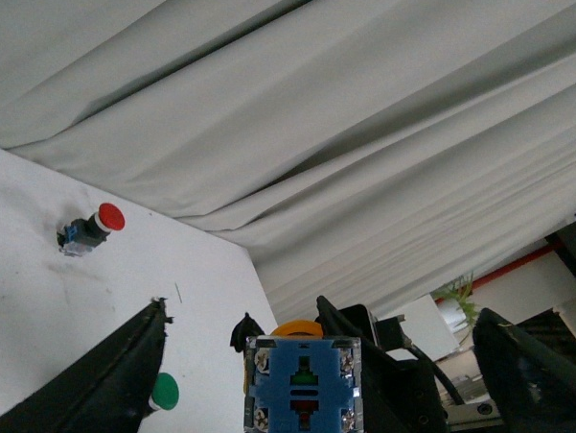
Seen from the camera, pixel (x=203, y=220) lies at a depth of 75.4 centimeters.
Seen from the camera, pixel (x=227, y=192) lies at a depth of 69.1 centimeters.
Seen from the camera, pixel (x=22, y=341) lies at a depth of 35.7 centimeters.
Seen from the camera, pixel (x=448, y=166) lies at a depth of 89.4 centimeters.
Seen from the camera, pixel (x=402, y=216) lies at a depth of 95.3 centimeters.
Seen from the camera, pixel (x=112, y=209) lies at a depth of 46.6 centimeters.
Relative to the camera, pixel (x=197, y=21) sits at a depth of 36.5 centimeters.
